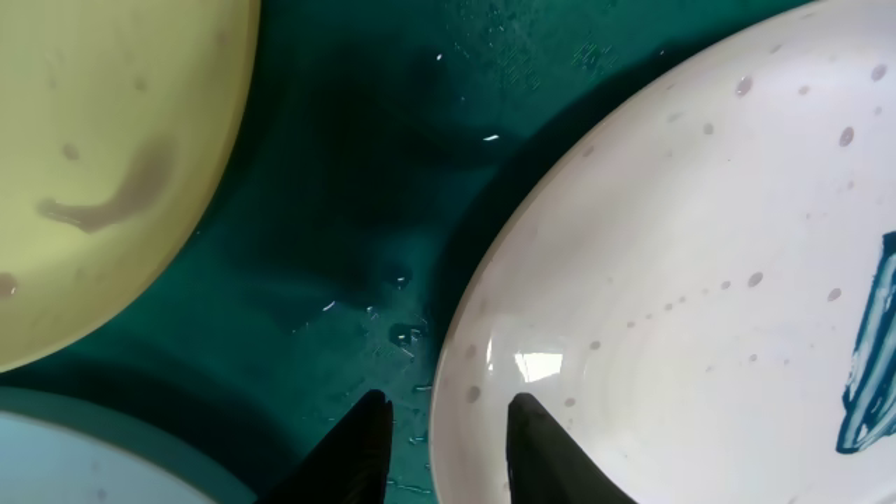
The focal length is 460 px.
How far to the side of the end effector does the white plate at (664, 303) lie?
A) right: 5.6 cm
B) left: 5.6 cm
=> A) right: 5.6 cm
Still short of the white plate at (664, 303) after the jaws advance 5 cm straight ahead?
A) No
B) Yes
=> A) No
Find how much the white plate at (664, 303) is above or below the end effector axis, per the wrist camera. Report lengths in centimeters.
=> up: 0.9 cm
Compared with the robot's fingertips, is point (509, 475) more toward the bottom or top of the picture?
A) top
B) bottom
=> B) bottom
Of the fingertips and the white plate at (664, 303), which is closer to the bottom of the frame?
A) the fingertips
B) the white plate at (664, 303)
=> A) the fingertips
